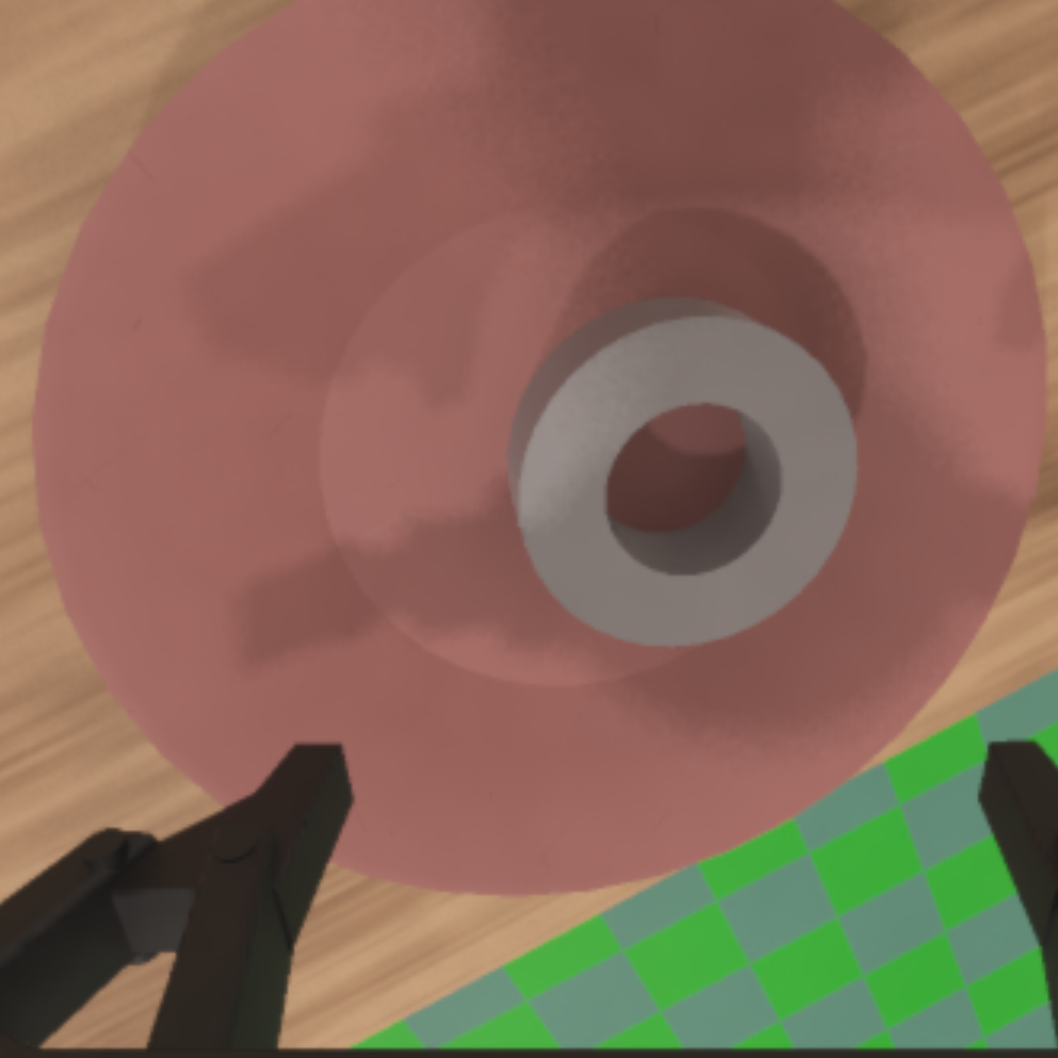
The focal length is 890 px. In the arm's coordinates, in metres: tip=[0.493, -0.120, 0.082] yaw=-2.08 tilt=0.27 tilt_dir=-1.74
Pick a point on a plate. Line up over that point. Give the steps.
Plate: pixel (397, 337)
Where the gripper would land: (603, 619)
Gap right in the image ≈ -0.030 m
Gap up in the image ≈ 0.048 m
Image right, in the arm's axes = (cos(yaw), sin(yaw)) = (cos(-2.08), sin(-2.08)) = (-0.487, -0.873)
Image up, in the arm's axes = (-sin(yaw), cos(yaw)) = (0.873, -0.487)
Move = gap right × image right + gap up × image up = -0.030 × (-0.487, -0.873) + 0.048 × (0.873, -0.487) = (0.057, 0.003) m
New position = tip + move = (0.493, -0.120) + (0.057, 0.003) = (0.550, -0.117) m
Distance to move = √(0.057² + 0.003²) = 0.057 m
Already lined up (within 0.02 m)? 0.057 ≥ 0.02, so no
